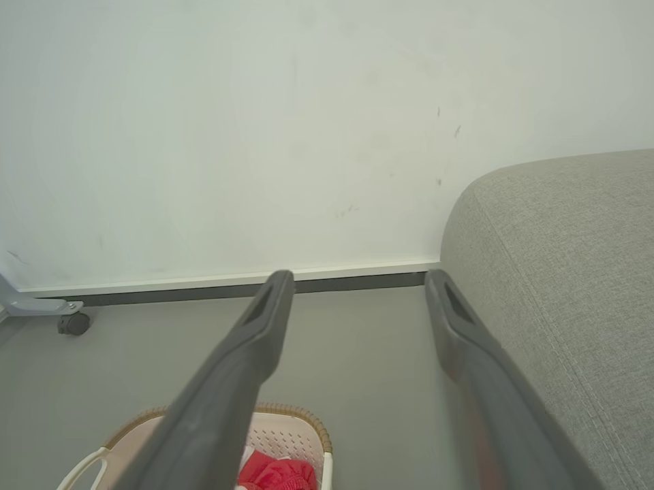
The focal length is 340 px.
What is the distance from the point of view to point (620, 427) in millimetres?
163

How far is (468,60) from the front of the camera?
1.707 ft

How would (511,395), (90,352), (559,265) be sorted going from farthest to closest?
(90,352) → (559,265) → (511,395)

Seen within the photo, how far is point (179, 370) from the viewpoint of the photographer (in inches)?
27.79

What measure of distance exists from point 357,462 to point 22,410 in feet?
2.314

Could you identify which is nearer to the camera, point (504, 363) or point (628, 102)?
point (504, 363)

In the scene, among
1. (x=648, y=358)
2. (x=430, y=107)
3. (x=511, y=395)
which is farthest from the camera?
(x=430, y=107)

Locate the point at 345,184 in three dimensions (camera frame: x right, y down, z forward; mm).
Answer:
(38, -120, 663)

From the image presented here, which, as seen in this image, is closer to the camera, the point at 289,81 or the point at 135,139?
the point at 289,81

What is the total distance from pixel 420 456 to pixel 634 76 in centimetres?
70.7

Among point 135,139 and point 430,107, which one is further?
point 135,139

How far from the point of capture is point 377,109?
0.582 metres

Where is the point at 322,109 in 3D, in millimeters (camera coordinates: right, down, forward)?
(-6, -236, 599)

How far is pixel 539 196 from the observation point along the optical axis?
35.2 centimetres

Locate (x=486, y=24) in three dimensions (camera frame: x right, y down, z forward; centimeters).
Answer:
(24.3, -33.9, 49.1)

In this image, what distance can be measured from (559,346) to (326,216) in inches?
20.97

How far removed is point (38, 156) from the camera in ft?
2.397

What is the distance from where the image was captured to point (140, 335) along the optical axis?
81.8 centimetres

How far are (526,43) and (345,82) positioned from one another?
29.1cm

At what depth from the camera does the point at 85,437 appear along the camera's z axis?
614 millimetres

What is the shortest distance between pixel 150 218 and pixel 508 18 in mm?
775

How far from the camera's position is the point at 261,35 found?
0.555 metres

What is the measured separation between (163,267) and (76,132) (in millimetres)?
322
